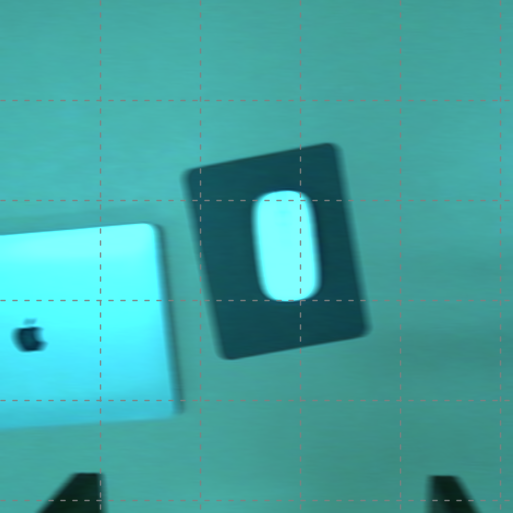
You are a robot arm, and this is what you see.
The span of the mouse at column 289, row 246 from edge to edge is 6.0 cm.
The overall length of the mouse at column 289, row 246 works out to 11.3 cm.
